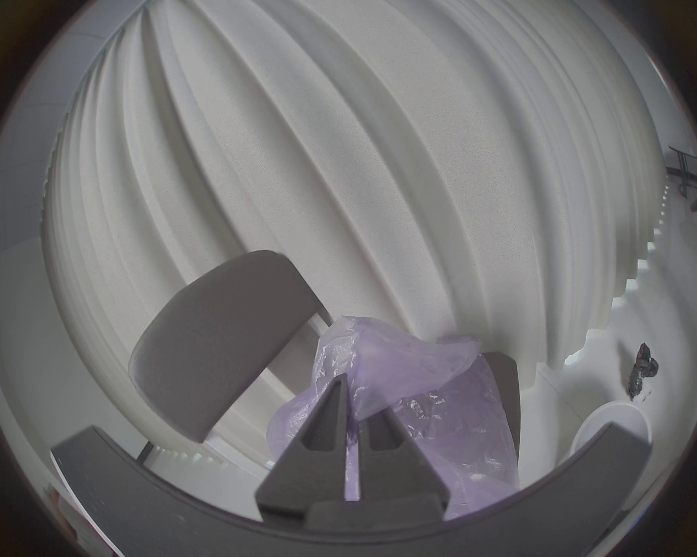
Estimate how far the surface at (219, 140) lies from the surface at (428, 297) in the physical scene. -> About 55.9 centimetres
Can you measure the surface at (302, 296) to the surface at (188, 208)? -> About 34.1 centimetres
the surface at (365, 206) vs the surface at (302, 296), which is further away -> The surface at (302, 296)
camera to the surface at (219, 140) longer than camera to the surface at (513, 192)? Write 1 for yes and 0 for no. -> 1
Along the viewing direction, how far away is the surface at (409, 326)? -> About 47.5 centimetres
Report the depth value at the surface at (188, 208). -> About 33.2 centimetres
